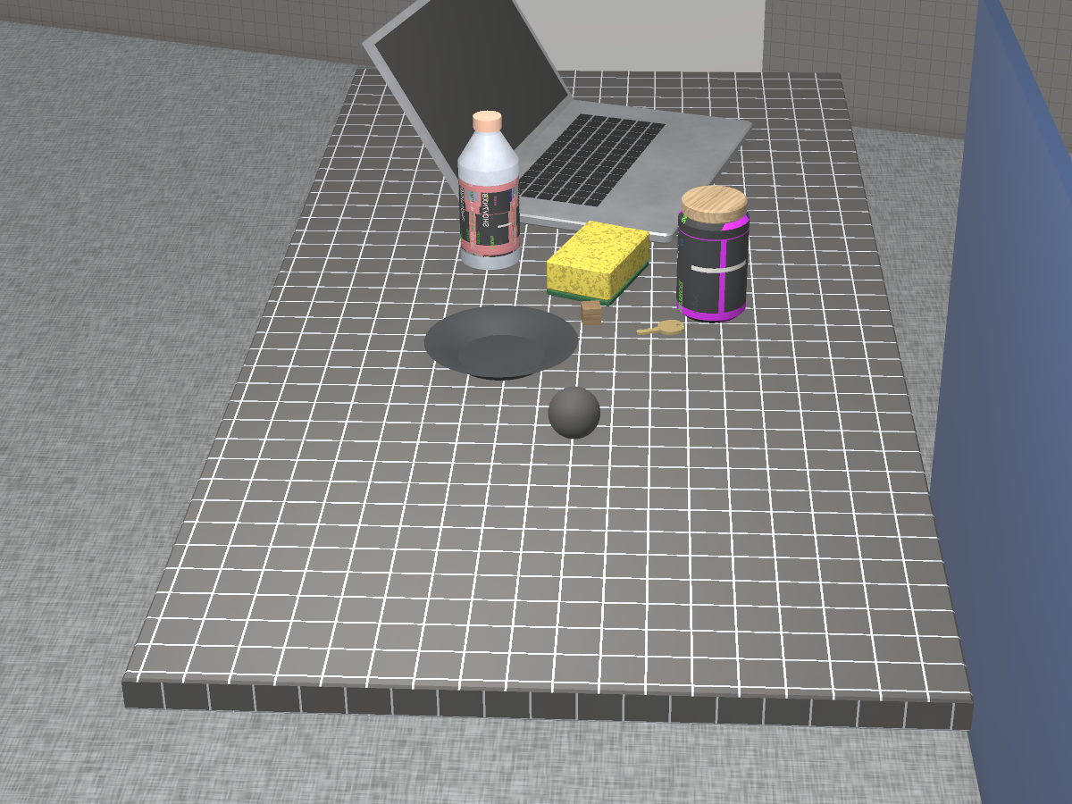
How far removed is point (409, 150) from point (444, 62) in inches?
6.09

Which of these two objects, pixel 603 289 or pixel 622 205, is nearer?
pixel 603 289

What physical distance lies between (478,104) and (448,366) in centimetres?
54.1

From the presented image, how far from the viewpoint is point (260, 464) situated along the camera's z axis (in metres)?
1.825

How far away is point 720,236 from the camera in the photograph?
6.567 feet

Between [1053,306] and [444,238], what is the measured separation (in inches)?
26.05

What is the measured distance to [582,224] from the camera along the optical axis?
7.370 feet

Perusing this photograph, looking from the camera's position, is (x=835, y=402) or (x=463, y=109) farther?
(x=463, y=109)

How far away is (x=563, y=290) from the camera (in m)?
2.105

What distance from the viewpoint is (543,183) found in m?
2.340

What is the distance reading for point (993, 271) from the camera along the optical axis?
8.141ft

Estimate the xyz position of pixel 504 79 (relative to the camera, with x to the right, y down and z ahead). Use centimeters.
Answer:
(-3.8, -39.1, 244.8)

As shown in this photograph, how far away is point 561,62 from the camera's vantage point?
14.305 ft

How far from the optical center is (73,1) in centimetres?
504.4

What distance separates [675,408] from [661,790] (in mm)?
790

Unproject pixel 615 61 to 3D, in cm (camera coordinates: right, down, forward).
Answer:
(17.3, -73.5, 435.2)

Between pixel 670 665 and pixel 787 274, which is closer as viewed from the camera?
pixel 670 665
